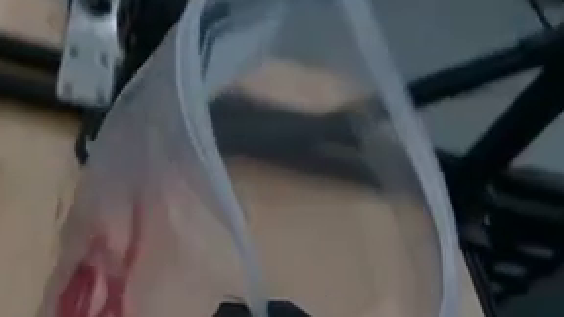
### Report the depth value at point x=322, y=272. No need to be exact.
~578 millimeters

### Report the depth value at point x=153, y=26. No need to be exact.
~521 millimeters

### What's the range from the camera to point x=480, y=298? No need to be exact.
~653 millimeters

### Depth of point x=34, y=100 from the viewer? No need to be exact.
~561 millimeters

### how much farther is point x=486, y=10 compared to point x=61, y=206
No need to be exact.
~2722 millimeters

